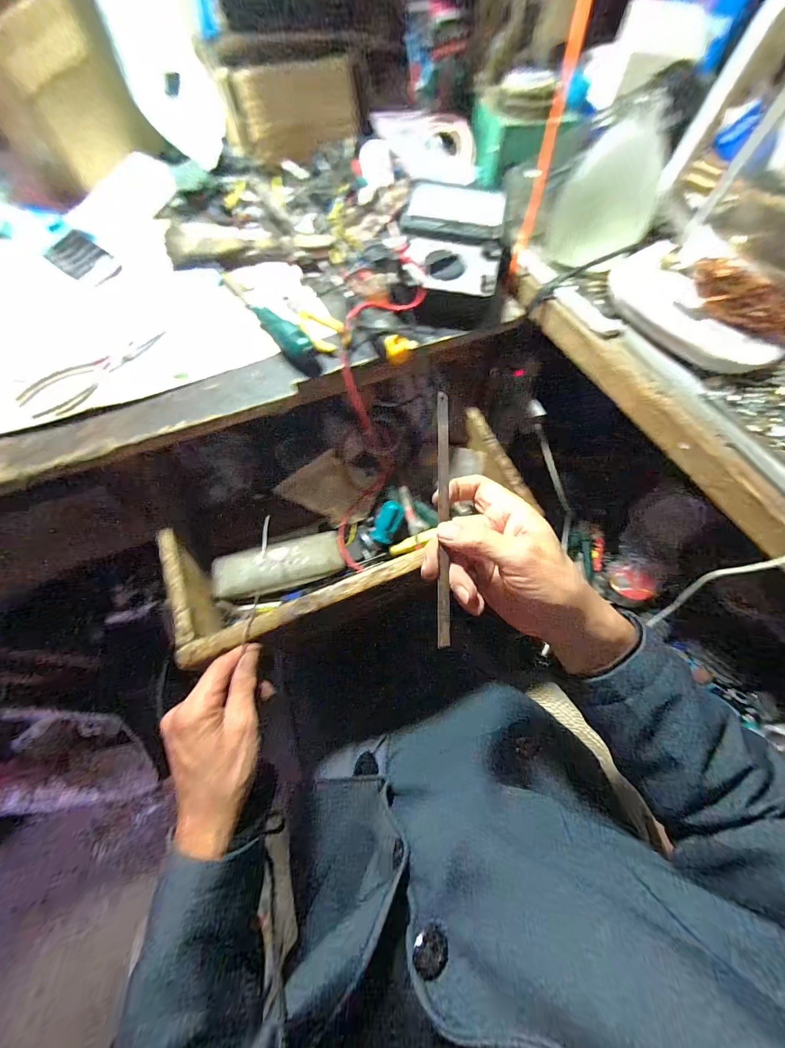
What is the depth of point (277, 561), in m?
0.441
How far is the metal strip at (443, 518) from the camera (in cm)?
29.0
